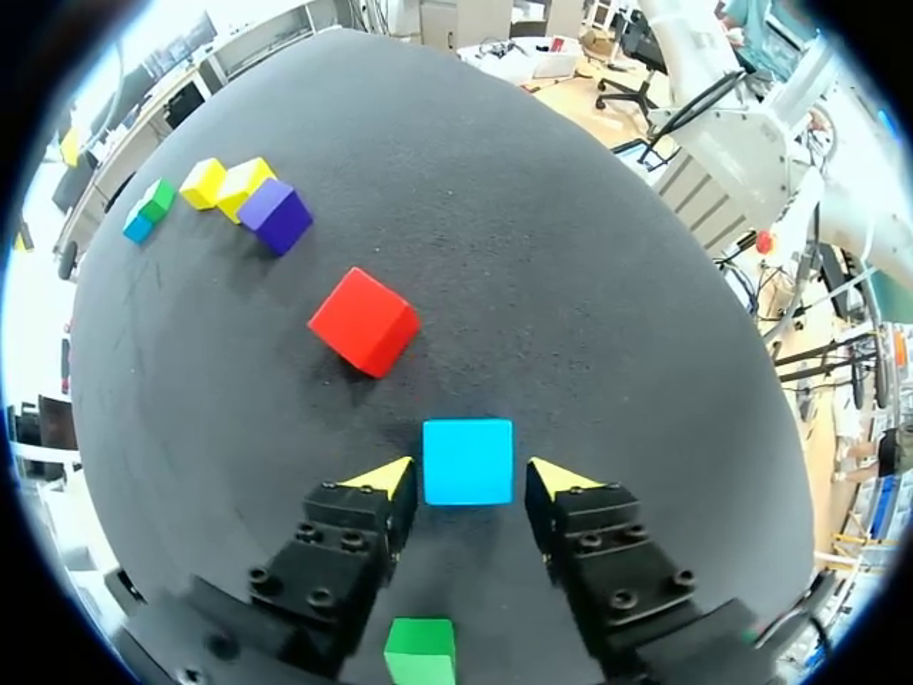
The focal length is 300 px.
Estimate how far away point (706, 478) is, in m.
0.12
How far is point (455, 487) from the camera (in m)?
0.09
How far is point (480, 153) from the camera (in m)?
0.16
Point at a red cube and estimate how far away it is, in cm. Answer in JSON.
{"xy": [364, 321], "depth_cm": 10.5}
